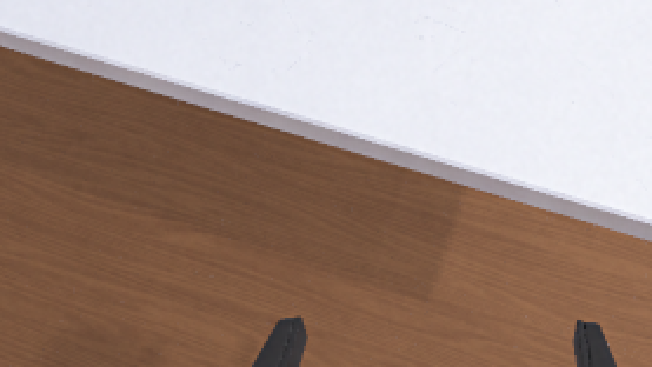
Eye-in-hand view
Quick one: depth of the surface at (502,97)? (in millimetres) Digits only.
290

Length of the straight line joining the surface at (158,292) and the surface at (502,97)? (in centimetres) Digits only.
81.0

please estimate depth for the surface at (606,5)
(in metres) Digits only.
0.294

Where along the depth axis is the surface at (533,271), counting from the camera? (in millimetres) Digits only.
868

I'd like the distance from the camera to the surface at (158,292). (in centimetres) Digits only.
99.7

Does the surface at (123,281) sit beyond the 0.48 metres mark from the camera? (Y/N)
Y

